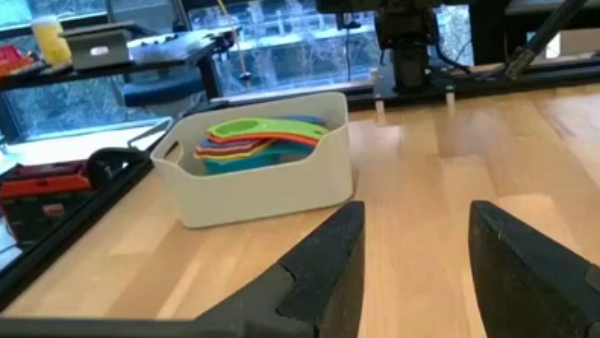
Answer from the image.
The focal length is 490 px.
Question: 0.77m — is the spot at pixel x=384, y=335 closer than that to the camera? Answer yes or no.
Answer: yes

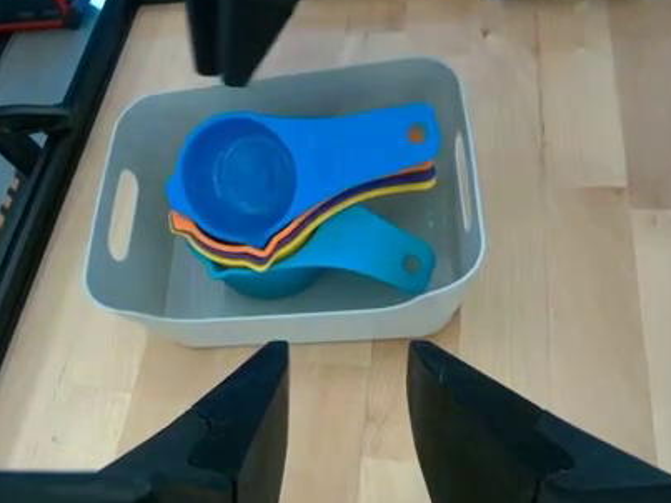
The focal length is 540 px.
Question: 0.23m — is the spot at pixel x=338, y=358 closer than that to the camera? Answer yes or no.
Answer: no

